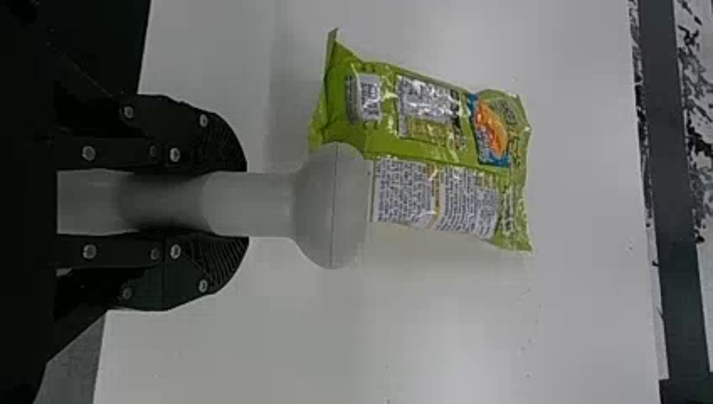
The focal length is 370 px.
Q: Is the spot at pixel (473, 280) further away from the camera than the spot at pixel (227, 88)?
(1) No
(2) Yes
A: 2
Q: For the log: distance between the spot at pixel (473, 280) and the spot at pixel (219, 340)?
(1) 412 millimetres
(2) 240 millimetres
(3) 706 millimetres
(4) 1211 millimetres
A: 2
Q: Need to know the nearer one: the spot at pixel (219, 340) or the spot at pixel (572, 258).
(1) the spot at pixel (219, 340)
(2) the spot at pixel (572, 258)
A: 1
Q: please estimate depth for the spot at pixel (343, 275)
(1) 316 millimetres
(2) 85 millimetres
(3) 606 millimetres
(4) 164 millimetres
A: 1
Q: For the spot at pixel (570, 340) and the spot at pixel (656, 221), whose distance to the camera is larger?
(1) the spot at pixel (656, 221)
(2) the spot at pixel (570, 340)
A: 1
